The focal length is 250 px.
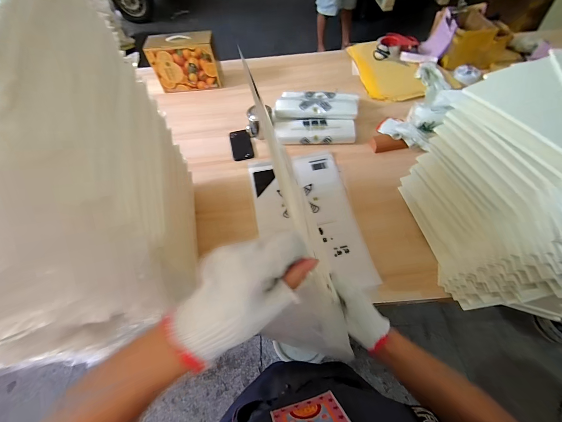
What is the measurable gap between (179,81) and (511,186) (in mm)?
1160

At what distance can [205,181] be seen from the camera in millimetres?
762

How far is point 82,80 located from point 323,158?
2.255 ft

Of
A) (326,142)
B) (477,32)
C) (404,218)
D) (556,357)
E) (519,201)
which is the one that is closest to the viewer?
(519,201)

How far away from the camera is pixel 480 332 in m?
1.38

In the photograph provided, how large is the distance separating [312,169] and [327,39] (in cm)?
216.5

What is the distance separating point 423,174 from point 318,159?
1.100ft

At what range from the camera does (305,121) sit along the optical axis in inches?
35.22

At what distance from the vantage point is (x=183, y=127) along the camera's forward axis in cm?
108.7

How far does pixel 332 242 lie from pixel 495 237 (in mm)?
349

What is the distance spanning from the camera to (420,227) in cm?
68.7

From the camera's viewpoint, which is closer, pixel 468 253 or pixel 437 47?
pixel 468 253

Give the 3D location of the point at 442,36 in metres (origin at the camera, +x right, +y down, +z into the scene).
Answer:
(0.657, -0.709, 1.010)

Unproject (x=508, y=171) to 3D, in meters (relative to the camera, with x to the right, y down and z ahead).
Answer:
(0.386, -0.067, 0.420)

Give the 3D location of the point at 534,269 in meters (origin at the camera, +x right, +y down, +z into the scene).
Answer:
(0.401, 0.092, 0.392)

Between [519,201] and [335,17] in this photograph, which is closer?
[519,201]

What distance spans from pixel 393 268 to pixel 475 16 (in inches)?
42.15

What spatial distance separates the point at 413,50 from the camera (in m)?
1.07

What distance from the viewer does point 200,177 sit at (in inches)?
30.23

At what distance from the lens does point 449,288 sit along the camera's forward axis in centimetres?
59.7

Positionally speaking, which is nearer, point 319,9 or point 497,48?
point 497,48

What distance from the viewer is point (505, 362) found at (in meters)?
1.07

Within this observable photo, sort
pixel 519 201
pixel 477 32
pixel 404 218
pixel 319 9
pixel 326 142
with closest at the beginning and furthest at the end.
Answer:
pixel 519 201
pixel 404 218
pixel 326 142
pixel 477 32
pixel 319 9
